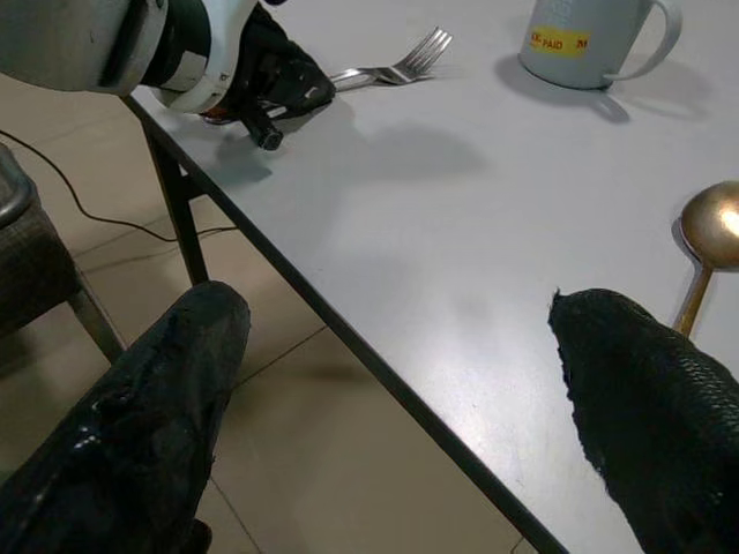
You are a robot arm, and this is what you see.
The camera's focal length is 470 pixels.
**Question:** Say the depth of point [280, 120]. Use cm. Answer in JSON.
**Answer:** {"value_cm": 30.9}

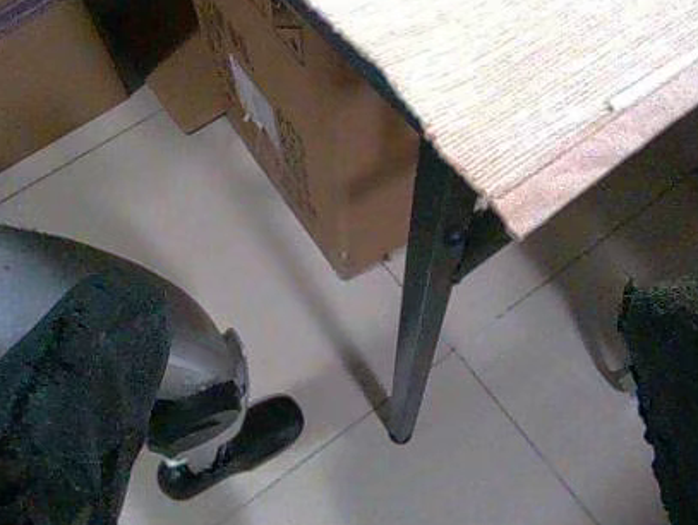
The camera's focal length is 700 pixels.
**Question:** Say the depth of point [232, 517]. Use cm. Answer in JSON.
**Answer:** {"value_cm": 74.1}

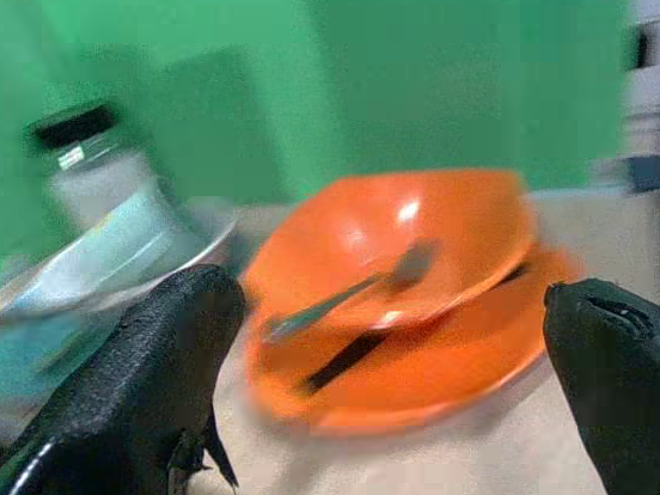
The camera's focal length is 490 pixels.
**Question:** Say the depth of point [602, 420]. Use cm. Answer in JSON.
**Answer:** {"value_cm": 7.8}

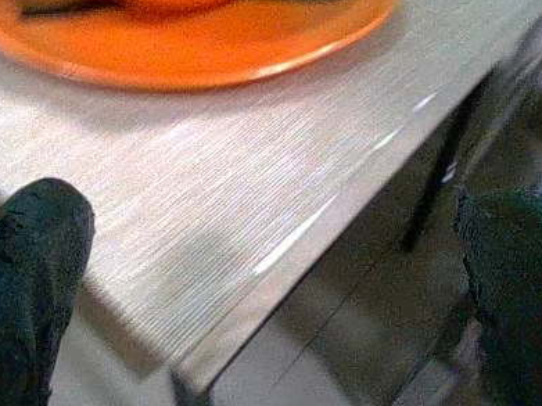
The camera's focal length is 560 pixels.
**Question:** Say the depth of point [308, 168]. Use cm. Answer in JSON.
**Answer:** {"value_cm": 23.0}

